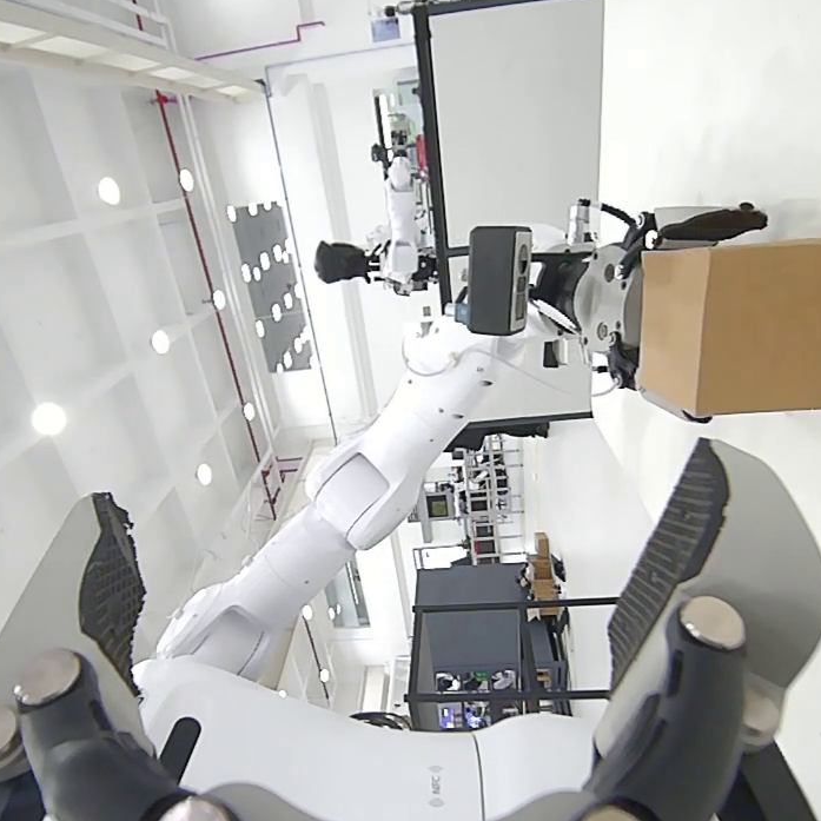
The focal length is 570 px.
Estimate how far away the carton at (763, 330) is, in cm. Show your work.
True size ≈ 8.4 cm
Endpoints: (758, 242), (768, 413)
Size in the image = √((768 - 758)² + (413 - 242)²) = 171 px
Depth = focal length × true size / size in the image = 570 × 8.4 / 171 = 28.0 cm
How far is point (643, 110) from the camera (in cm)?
53.3
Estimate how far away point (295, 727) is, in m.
0.526
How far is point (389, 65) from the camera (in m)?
5.978
